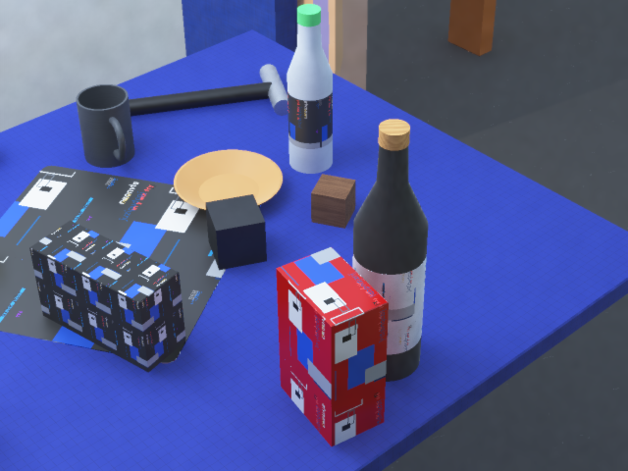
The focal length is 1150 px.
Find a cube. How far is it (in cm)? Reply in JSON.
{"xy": [236, 232], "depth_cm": 138.4}
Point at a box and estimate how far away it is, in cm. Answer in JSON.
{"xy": [332, 344], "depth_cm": 109.6}
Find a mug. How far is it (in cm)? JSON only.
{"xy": [105, 126], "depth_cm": 155.4}
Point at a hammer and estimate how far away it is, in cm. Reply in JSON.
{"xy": [218, 96], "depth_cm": 170.6}
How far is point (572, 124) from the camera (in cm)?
312.4
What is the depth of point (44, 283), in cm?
130.5
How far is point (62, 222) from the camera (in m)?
1.492
